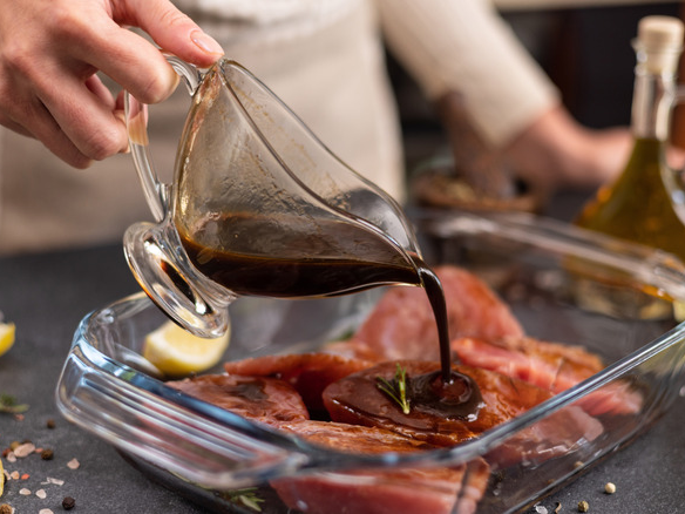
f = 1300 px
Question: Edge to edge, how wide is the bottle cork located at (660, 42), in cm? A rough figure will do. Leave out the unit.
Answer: 3

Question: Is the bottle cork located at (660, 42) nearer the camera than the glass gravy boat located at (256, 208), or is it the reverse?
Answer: glass gravy boat

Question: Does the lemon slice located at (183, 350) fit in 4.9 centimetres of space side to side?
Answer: Yes

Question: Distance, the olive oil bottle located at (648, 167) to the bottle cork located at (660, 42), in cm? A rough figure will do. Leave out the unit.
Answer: 10

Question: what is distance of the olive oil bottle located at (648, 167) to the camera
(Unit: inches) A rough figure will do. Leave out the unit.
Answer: 37

